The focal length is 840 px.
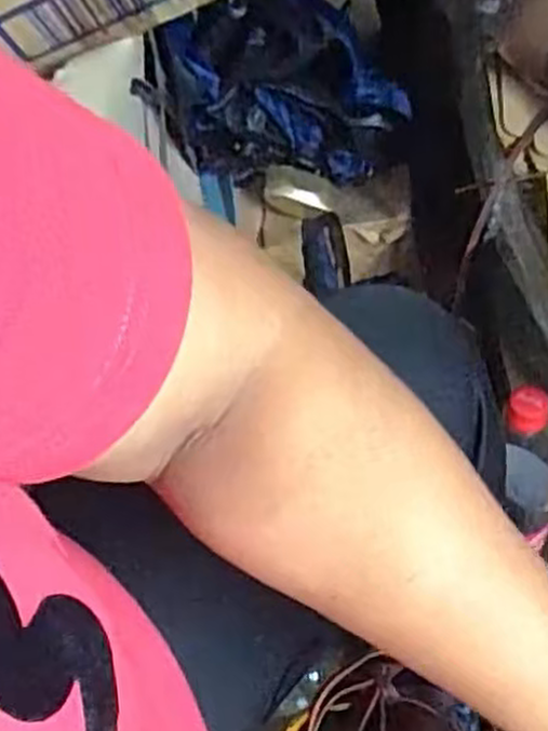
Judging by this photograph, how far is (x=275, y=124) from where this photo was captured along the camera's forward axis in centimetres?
63.6

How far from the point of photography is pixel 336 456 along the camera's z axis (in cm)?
25.9

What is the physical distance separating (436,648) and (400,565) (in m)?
0.04

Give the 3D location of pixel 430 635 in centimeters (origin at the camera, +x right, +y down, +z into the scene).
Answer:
(5.2, 9.1, 26.7)

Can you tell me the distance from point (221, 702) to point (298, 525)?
0.758 ft

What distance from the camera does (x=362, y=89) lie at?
604 mm

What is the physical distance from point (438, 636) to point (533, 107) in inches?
14.80

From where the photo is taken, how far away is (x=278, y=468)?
26.0 centimetres

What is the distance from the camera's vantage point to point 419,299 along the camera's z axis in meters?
0.47

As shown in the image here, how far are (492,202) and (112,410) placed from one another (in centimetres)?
34.9

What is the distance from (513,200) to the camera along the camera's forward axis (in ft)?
1.64

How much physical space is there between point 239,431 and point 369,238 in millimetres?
377

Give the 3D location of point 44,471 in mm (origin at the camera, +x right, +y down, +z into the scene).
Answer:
(-60, 29, 230)

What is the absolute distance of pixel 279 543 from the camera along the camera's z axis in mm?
264

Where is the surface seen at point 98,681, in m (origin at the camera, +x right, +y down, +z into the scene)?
(-0.045, 0.081, 0.212)

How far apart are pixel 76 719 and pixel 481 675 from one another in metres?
0.14

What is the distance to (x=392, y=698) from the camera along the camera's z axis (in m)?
0.45

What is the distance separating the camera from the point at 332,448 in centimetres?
25.9
